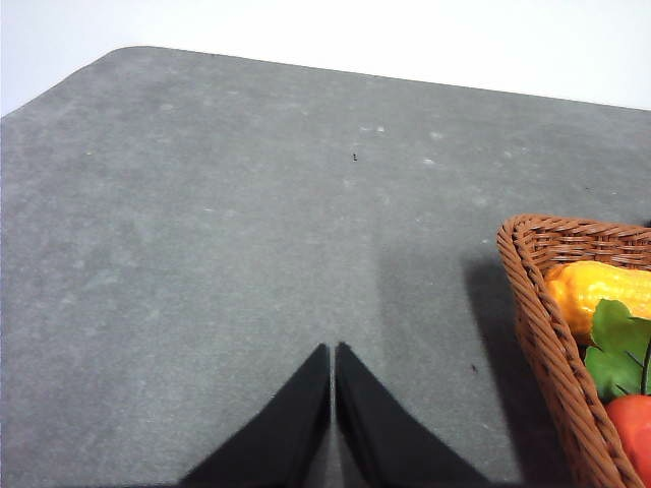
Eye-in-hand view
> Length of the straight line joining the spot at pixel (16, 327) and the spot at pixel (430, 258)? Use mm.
The spot at pixel (16, 327) and the spot at pixel (430, 258) sit about 272mm from each other.
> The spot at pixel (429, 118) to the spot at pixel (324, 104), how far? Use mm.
From the spot at pixel (429, 118) to the spot at pixel (324, 104) it is 136mm.
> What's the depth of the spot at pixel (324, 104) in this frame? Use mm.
The depth at the spot at pixel (324, 104) is 594mm.
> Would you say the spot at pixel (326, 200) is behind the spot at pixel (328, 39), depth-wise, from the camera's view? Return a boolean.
false
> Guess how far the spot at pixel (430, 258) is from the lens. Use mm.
In this image, the depth of the spot at pixel (430, 258) is roughly 357mm.
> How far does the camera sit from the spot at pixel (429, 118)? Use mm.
The camera's distance to the spot at pixel (429, 118) comes out to 596mm.
